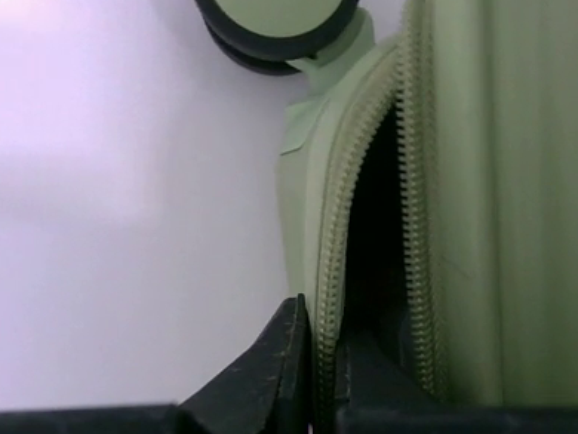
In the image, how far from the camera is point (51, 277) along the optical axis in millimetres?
215

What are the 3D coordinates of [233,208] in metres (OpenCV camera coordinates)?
(-0.021, -0.003, 0.229)

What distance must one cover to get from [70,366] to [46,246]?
4.4 cm

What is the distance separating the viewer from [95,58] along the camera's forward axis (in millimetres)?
216

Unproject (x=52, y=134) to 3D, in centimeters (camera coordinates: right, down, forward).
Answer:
(-8.1, -2.9, 21.4)

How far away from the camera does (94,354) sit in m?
0.22

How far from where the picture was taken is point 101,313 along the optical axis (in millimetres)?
218

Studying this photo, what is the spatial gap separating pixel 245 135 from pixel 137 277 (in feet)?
0.22

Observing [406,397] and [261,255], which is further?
[261,255]

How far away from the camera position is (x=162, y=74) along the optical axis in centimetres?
22.1

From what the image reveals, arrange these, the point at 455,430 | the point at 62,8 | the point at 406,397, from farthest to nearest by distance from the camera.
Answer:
1. the point at 62,8
2. the point at 406,397
3. the point at 455,430

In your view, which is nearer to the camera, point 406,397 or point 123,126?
point 406,397

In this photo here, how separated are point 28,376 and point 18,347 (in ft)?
0.04

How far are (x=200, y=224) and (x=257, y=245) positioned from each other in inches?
0.90

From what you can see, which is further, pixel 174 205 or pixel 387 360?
pixel 174 205

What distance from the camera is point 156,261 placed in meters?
0.22

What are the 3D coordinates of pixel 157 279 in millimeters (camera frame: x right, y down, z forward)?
(-48, 23, 223)

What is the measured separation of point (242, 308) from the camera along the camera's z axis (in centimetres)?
23.0

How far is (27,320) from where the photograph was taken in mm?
214

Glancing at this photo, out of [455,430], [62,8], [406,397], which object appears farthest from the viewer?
[62,8]

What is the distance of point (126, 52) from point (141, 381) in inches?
4.74

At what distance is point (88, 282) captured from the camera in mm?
217

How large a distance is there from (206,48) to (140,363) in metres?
0.12
